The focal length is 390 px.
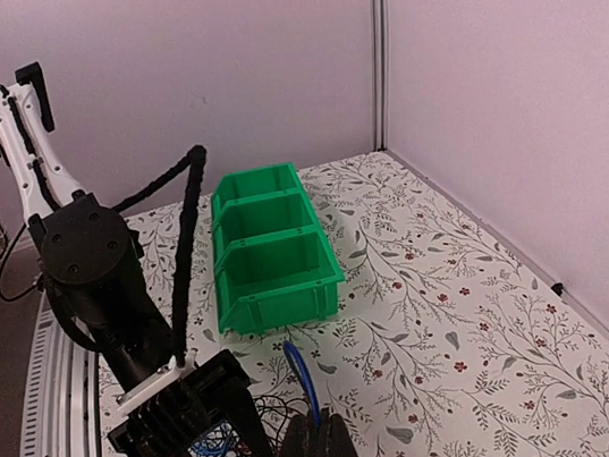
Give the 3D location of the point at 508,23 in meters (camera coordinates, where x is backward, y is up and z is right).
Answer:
(-0.506, 0.334, 0.329)

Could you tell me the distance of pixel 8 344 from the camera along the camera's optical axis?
523mm

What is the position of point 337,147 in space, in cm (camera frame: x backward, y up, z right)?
(-100.7, 21.3, 8.7)

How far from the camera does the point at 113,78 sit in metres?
0.714

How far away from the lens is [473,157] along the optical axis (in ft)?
2.291

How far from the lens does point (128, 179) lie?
0.848 metres

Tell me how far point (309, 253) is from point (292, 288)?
0.401ft

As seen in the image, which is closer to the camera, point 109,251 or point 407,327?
point 109,251

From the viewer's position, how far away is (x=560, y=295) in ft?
1.761

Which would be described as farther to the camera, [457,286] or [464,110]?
[464,110]

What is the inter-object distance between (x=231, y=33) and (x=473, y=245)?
65.4 centimetres

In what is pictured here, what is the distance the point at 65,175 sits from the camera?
301 mm

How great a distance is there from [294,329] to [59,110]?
0.671 metres

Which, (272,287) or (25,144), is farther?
(272,287)

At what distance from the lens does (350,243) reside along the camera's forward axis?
68.3 cm

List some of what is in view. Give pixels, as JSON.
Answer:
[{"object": "blue cable", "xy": [297, 367]}]

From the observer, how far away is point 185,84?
0.780m

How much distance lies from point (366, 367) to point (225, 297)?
0.220m
